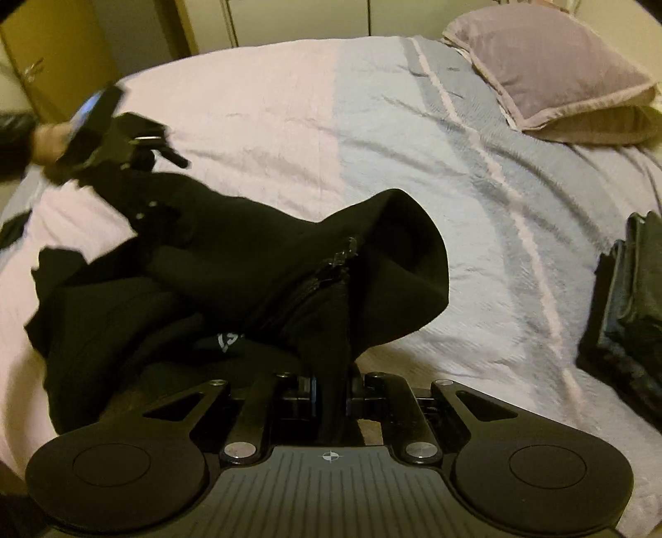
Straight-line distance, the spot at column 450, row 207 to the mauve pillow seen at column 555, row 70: 477mm.
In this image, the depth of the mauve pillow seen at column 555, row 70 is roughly 411mm.
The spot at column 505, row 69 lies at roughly 517mm from the camera.
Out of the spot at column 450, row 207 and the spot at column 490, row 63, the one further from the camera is the spot at column 490, row 63.
